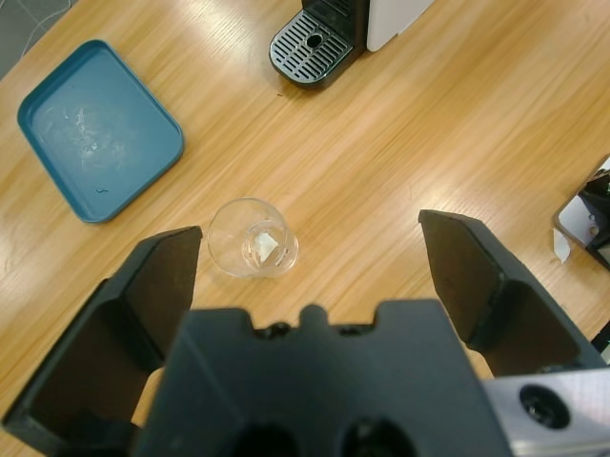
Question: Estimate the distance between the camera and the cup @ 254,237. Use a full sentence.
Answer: From the viewpoint of this photo, the cup @ 254,237 is 33.1 cm away.

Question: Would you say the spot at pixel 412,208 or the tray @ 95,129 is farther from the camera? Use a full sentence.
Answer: Of the spot at pixel 412,208 and the tray @ 95,129, the more remote from the camera is the tray @ 95,129.

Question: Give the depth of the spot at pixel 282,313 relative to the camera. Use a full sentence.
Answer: The spot at pixel 282,313 appears at a camera distance of 31.8 cm.

